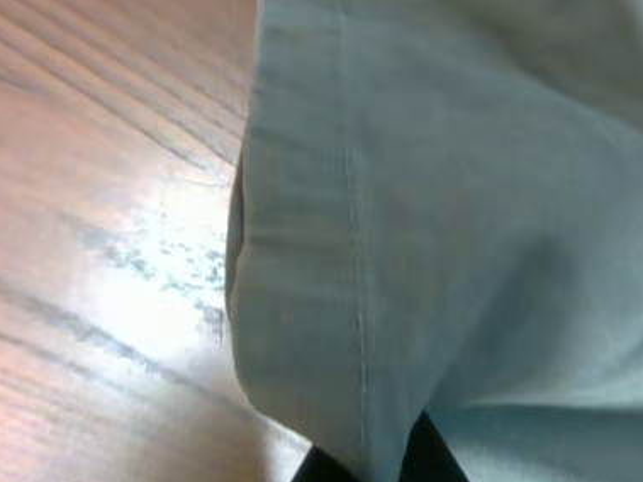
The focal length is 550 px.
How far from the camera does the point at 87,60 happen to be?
18.4cm

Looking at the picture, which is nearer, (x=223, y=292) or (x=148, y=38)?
(x=148, y=38)

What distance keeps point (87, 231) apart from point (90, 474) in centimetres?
10.0

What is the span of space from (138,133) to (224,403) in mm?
105

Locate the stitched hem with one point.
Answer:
[343,236]

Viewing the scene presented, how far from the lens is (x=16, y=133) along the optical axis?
0.19 metres

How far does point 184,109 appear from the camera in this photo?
0.19 metres

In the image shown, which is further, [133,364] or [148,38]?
[133,364]

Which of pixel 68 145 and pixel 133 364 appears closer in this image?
pixel 68 145

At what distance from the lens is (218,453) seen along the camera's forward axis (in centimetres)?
22.5

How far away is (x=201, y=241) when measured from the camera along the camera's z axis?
7.89 inches

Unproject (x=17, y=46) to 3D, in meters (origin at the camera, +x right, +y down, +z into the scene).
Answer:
(-0.095, -0.061, 0.182)

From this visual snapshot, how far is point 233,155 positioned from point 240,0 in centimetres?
4.9

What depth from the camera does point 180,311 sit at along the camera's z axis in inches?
8.18

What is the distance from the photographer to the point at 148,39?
7.15 inches

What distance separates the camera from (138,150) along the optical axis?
191mm

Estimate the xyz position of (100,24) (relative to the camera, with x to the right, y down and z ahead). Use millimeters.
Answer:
(-69, -68, 180)
